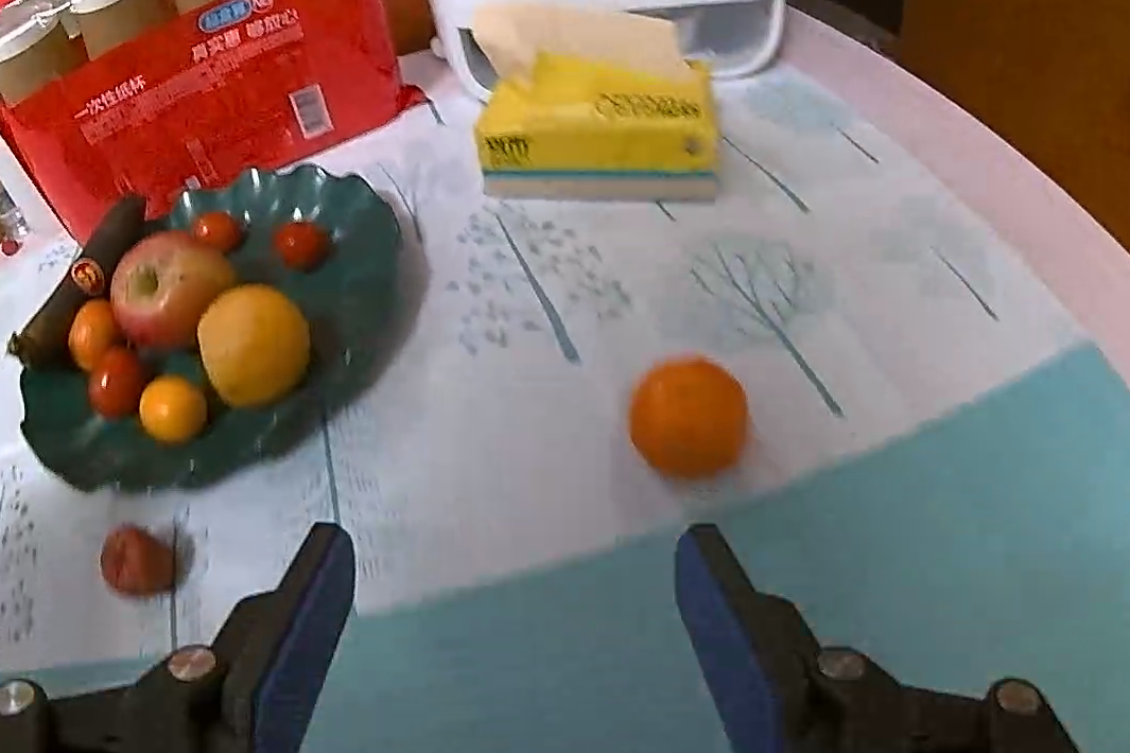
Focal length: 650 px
If the arm must approach the yellow tissue pack from the side without crossing over the yellow pear in the image, should it come from the left or right?
Answer: Right
Moving your eyes downward from the top of the picture, which do you hit first: the orange seen at (x=687, y=417) or the yellow tissue pack?
Answer: The yellow tissue pack
For the yellow pear to be deleted by the crop, which half of the frame should be trimmed off, left or right?
Answer: Left
In a mirrored, selfie-style preview of this shot, which way from the red apple is the yellow tissue pack: right or left?
Answer: Left
If the image centre were the origin and the x-axis pointed right, would the red apple's x value be negative or positive?
Answer: Negative
If the lens is focused on the yellow tissue pack, should I tell the photographer to turn the focus nearer or farther to sharpen the orange seen at (x=687, y=417)?
Answer: Nearer
